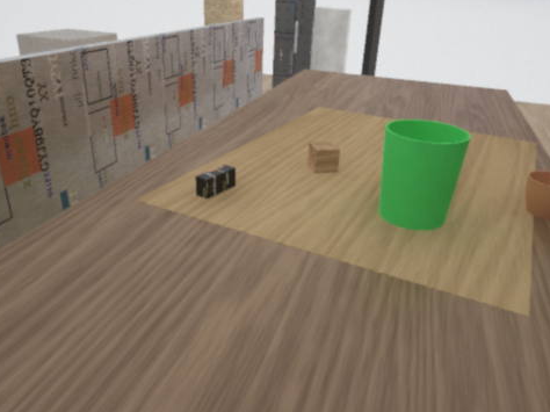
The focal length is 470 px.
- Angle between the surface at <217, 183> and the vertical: 0 deg
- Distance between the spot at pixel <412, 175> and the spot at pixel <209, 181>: 23.5 centimetres
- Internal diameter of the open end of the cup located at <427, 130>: 8.6 centimetres
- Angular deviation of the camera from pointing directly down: 64 deg
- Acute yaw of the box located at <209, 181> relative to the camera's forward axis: 35 deg
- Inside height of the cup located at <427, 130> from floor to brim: 9.7 centimetres
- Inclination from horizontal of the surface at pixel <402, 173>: 86 deg
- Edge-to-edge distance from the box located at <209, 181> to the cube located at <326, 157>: 12.2 centimetres
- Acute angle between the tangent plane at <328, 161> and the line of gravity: 0 deg
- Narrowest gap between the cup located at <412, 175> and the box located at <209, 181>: 18.2 centimetres
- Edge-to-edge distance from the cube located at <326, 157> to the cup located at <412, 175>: 10.8 centimetres
